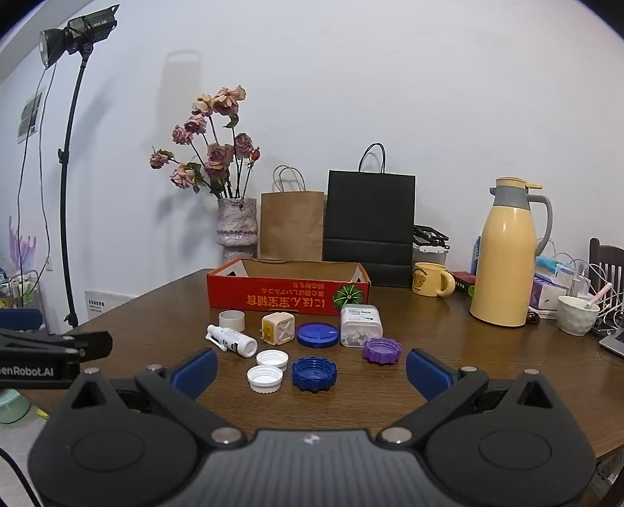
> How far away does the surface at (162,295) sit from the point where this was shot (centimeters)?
65.5 cm
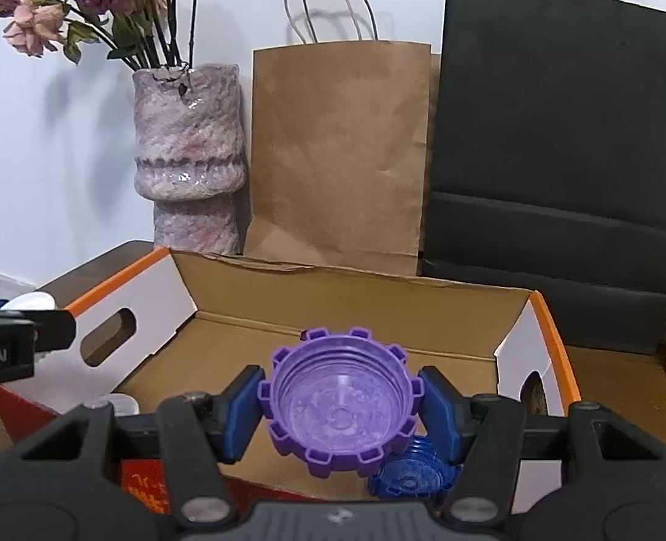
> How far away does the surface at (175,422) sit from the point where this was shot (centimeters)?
8.7 cm
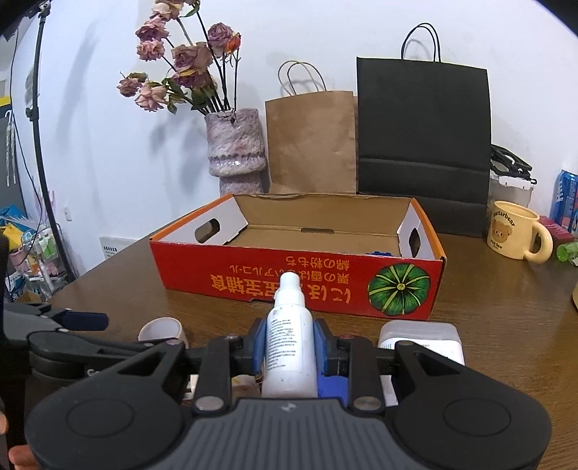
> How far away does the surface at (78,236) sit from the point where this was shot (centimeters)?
119.2 cm
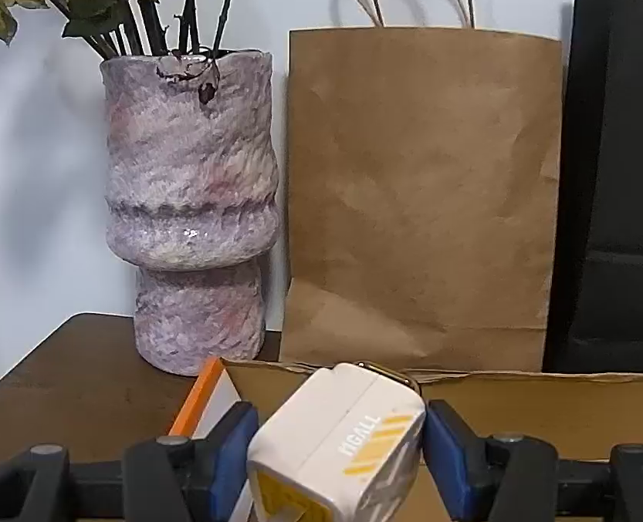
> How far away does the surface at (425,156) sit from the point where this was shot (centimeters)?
40.2 cm
